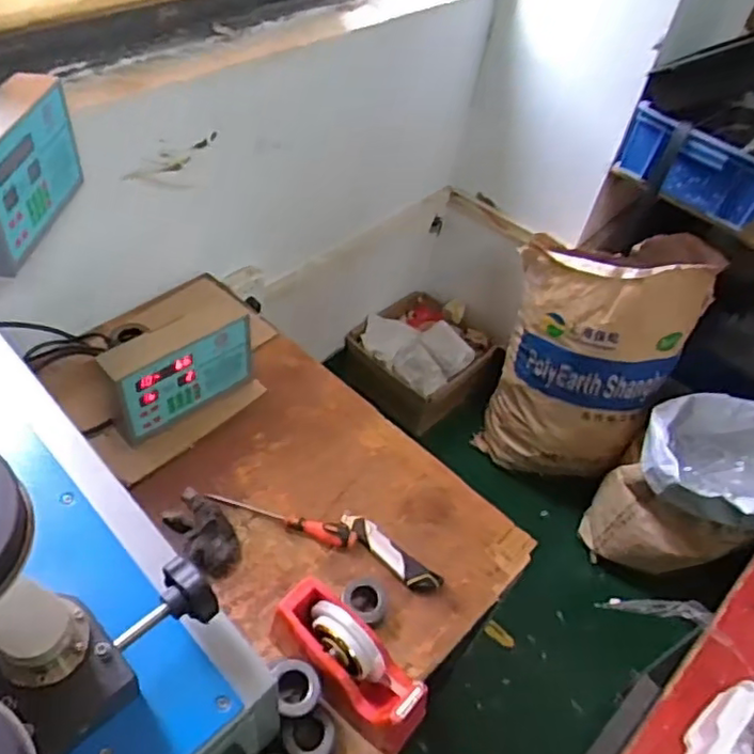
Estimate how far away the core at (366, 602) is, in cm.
85.8
